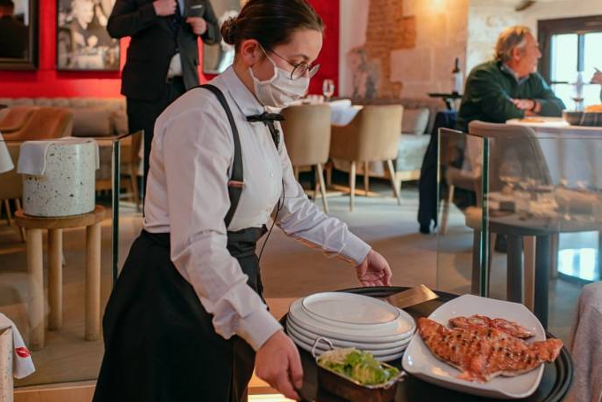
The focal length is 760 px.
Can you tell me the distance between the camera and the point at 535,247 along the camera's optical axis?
2.76 m

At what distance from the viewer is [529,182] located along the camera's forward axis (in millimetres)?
2763

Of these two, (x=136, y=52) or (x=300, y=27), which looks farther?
(x=136, y=52)

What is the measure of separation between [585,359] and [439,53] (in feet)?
22.2

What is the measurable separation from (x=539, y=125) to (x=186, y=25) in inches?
70.1

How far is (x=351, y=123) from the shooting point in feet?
21.8

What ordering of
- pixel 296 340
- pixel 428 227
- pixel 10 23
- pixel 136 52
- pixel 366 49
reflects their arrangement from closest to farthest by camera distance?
pixel 296 340, pixel 136 52, pixel 428 227, pixel 10 23, pixel 366 49

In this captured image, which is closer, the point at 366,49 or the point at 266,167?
the point at 266,167

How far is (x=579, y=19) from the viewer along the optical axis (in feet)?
24.7

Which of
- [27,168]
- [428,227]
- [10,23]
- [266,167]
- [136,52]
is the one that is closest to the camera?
[266,167]

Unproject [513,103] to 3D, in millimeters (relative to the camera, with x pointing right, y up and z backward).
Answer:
(1325, 610, -4771)

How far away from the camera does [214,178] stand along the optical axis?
1.32 meters

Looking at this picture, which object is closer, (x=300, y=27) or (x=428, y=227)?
(x=300, y=27)

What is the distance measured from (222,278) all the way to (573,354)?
117cm

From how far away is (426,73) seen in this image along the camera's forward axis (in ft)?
28.0

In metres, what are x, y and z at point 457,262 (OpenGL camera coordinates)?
(0.61, -0.24, -2.99)

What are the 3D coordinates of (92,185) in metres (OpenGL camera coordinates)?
(-0.71, 0.05, -2.59)

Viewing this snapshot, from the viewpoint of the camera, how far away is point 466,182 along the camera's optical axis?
9.96ft

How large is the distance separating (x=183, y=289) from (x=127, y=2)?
99.7 inches

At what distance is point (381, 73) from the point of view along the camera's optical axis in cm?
928

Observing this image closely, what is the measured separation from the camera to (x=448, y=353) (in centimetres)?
121

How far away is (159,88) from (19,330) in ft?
5.05

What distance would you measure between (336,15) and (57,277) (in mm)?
7871
